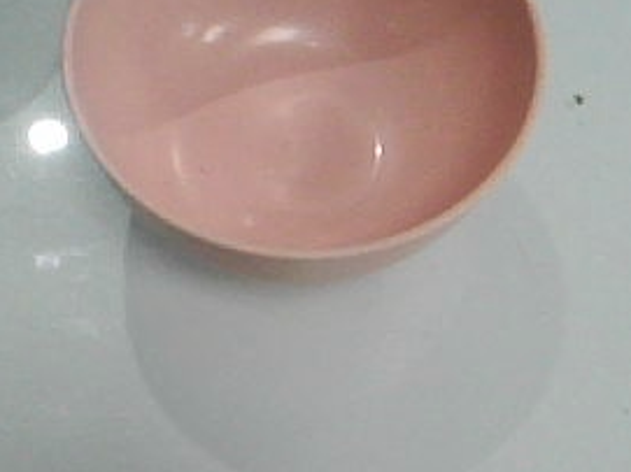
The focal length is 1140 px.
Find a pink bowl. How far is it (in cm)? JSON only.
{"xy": [303, 47], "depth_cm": 37.4}
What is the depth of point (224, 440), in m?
0.338
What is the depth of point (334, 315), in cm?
35.3
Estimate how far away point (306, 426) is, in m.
0.340
